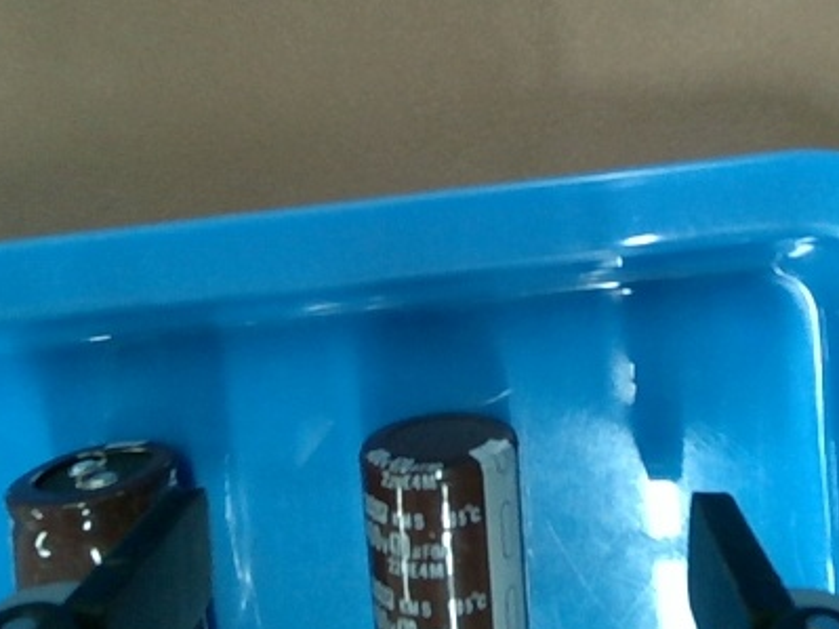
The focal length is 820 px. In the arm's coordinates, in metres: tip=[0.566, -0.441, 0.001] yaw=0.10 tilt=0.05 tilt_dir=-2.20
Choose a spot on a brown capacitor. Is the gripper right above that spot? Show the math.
Brown capacitor: pixel (446, 558)
Where the gripper would land: (449, 536)
Error right in the image: about 0.002 m
Error up in the image: about 0.007 m, after correcting for the viewing angle (in raw pixels, the point is below the landing spot)
Image right, in the arm's axes = (cos(yaw), sin(yaw)) = (cos(0.10), sin(0.10)) = (0.995, 0.100)
Image up, in the arm's axes = (-sin(yaw), cos(yaw)) = (-0.100, 0.995)
Move = error right * image right + error up * image up = 0.002 * (0.995, 0.100) + 0.007 * (-0.100, 0.995) = (0.001, 0.007) m
New position = tip + move = (0.566, -0.441) + (0.001, 0.007) = (0.567, -0.434) m
Length of the move = sqrt(0.001^2 + 0.007^2) = 0.007 m
Lined up (within 0.02 m)? 0.007 < 0.02, so yes
